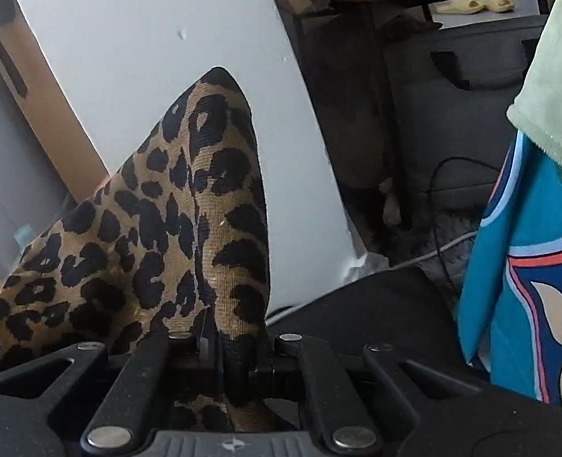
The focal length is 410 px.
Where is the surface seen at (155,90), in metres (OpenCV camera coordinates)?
(-0.124, -0.139, 0.390)

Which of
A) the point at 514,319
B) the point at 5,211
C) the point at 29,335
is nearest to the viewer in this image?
the point at 29,335

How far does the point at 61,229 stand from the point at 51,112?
1.962 feet

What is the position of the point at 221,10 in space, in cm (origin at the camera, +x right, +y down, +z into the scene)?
(-5.3, -20.7, 35.7)

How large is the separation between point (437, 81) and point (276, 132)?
0.305 m

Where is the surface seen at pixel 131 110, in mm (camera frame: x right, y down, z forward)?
(-152, -121, 398)

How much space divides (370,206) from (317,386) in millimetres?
686

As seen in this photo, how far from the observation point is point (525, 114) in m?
0.213

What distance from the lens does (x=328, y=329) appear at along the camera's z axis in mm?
498

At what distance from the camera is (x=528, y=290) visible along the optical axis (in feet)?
0.907

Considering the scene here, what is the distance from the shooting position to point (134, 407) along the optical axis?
0.205ft

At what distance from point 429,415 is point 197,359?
5.3cm

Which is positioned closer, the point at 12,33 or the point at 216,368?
the point at 216,368

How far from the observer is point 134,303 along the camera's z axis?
18.2 cm

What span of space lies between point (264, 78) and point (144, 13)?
137mm

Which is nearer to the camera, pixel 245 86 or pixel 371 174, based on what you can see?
pixel 245 86

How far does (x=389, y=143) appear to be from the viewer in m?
0.592

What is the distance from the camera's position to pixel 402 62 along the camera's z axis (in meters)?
0.584

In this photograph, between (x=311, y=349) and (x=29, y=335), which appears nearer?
(x=311, y=349)

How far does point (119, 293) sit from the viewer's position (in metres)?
0.182

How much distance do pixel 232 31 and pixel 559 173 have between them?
1.020 ft

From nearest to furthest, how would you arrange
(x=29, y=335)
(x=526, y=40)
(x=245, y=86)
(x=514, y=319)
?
(x=29, y=335), (x=514, y=319), (x=245, y=86), (x=526, y=40)

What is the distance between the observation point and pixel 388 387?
0.247ft
